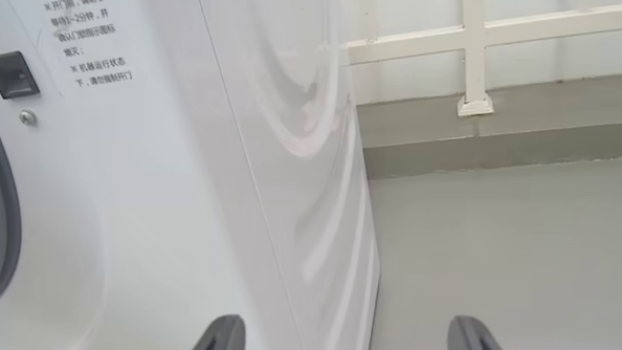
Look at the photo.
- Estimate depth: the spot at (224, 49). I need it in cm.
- 29.3 cm
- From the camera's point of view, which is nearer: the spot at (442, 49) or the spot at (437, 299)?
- The spot at (437, 299)
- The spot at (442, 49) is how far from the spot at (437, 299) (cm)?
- 59.5 cm
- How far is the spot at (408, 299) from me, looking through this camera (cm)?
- 73.4 cm
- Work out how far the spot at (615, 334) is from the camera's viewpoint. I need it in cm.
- 58.8 cm
